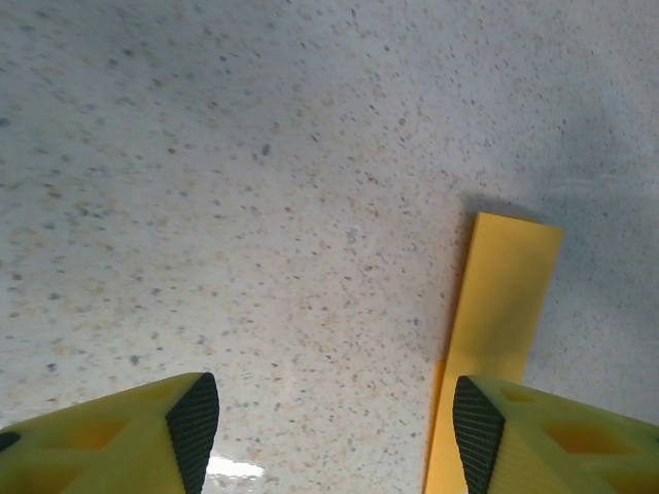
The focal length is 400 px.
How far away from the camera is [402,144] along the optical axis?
22.7 centimetres

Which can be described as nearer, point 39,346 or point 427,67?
point 39,346

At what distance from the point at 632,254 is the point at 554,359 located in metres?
0.161

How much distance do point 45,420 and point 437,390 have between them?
0.237 metres

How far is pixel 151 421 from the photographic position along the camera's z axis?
6.6 centimetres

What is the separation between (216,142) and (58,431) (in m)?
0.131

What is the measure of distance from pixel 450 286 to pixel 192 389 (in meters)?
0.209

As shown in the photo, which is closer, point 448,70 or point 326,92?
point 326,92

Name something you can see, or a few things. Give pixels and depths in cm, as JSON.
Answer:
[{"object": "paper", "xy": [505, 298], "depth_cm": 27.6}]

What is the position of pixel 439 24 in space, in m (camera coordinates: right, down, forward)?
(0.065, -0.131, 0.234)

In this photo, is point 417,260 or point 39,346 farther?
point 417,260

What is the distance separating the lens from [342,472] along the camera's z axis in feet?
0.737

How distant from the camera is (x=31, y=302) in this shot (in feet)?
0.464

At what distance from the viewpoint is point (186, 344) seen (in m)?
0.172

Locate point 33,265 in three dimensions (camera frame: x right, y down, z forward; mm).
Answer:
(-105, 7, 141)

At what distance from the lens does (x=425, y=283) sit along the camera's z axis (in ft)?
0.809

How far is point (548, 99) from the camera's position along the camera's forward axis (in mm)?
299

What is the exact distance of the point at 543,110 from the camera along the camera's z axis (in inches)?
11.68
